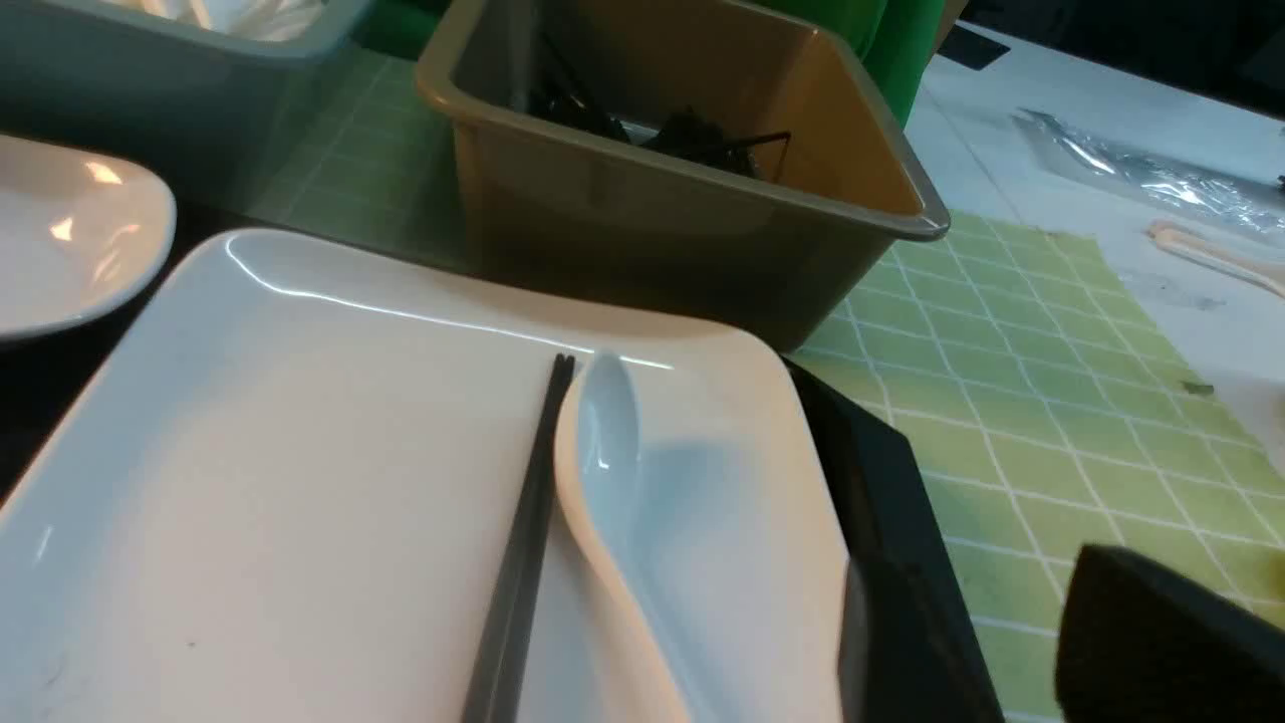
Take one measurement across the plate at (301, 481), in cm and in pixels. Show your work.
Actual size ≈ 25.1 cm
Edges: (23, 475), (823, 475)
Apparent size = 823 - 23 = 800 px
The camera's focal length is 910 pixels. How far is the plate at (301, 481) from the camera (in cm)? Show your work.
Distance = focal length × actual size / apparent size = 910 × 25.1 / 800 = 28.6 cm
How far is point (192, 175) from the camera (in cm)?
38.3
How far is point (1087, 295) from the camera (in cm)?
58.4
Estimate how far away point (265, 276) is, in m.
0.363
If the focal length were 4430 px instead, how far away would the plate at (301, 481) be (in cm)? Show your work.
Distance = focal length × actual size / apparent size = 4430 × 25.1 / 800 = 139.0 cm
